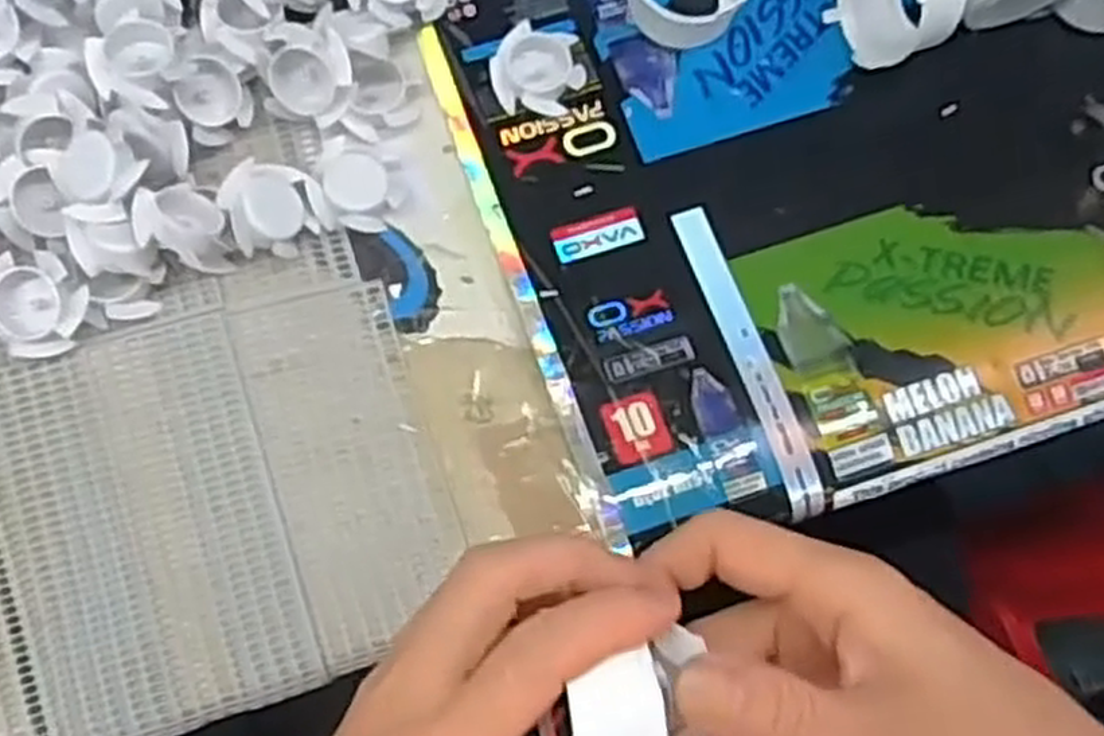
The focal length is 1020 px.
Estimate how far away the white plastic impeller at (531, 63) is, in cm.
44.5
